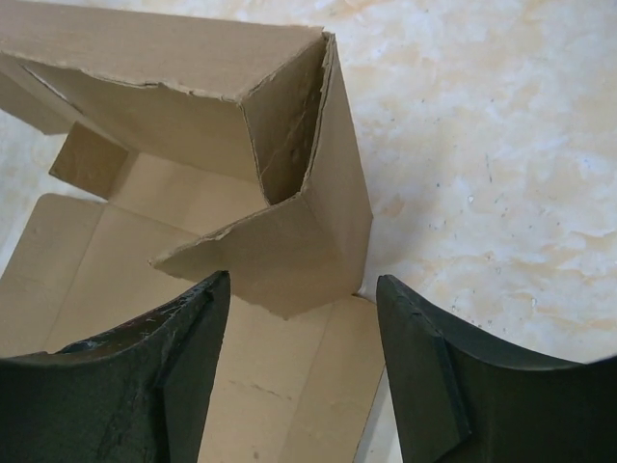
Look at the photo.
**Give the depth of the spot at pixel <206, 221> relative to the camera. Measure in inches.**
13.3 in

**Give me the range from the camera to the spot at pixel <526, 326>. Measure in inches.**
10.0 in

**How far back from the lens is the spot at pixel <523, 16> (inches)?**
12.1 in

**Not the pixel distance, the real one: how far is the spot at pixel <595, 296> from the spot at pixel <526, 326> (inches)?**
1.9 in

**The spot at pixel <595, 296> — depth (inches)?**
9.7 in

**Give the range difference of the spot at pixel <594, 111> relative to the spot at pixel <342, 203>. Measure in inches.**
3.5 in

**what is distance of the spot at pixel <583, 56> to the camera
Measure in inches.**
11.3 in

